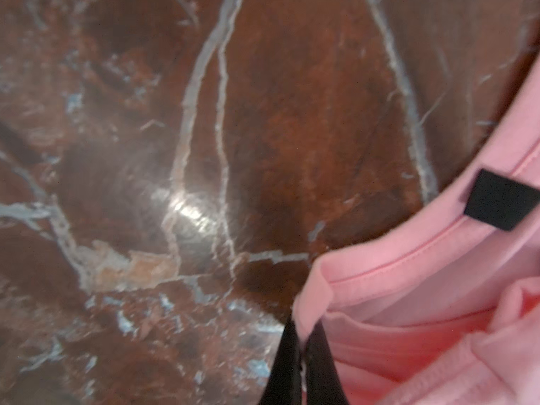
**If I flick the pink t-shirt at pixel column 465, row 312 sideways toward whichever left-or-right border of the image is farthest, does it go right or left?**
left

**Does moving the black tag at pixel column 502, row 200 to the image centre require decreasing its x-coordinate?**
yes

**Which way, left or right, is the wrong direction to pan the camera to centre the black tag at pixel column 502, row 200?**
left

